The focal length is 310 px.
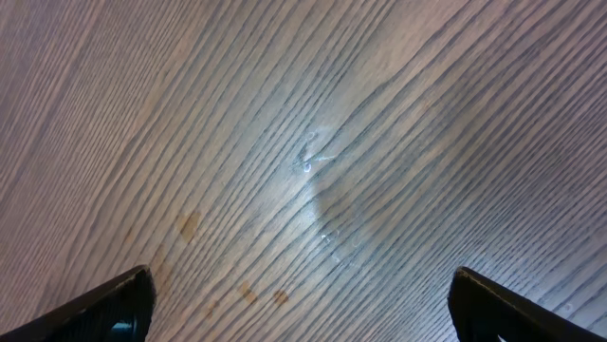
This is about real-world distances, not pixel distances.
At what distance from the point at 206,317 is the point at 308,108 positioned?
0.177 meters

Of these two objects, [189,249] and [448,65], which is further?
[189,249]

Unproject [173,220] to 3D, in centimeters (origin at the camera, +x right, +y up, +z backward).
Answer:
(-10.0, -4.0, -24.0)

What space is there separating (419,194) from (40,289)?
1.131 feet

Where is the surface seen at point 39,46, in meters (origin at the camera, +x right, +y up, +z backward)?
(-0.227, 0.107, -0.264)

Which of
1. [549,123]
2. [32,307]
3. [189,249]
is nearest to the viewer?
[549,123]

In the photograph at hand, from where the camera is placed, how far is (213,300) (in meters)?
0.235

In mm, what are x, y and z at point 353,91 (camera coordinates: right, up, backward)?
(33, 50, -196)

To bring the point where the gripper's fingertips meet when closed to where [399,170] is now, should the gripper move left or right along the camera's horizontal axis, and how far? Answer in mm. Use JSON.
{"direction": "right", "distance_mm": 62}

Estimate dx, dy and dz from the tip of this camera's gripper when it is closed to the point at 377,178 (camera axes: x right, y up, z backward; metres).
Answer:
(0.049, 0.030, -0.101)

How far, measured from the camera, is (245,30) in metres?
0.213

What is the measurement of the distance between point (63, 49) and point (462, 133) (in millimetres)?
317

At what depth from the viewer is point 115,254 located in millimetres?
258

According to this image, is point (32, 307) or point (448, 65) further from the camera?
point (32, 307)

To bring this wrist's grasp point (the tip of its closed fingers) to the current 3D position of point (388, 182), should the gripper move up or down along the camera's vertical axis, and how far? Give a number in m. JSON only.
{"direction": "up", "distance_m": 0.027}

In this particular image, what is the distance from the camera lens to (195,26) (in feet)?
0.731

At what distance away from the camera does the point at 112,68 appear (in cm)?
24.5

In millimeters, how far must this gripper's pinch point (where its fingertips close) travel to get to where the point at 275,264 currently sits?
129

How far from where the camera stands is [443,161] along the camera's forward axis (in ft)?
0.605

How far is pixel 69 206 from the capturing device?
0.879 ft

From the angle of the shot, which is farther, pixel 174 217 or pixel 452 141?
pixel 174 217

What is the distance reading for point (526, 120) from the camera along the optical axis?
0.171 metres

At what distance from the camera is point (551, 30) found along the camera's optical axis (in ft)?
0.542

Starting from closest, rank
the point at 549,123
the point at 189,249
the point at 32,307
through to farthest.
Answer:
the point at 549,123 → the point at 189,249 → the point at 32,307

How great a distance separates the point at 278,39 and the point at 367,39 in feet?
0.194

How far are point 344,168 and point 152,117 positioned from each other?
0.506 feet

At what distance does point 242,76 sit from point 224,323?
18.4 centimetres
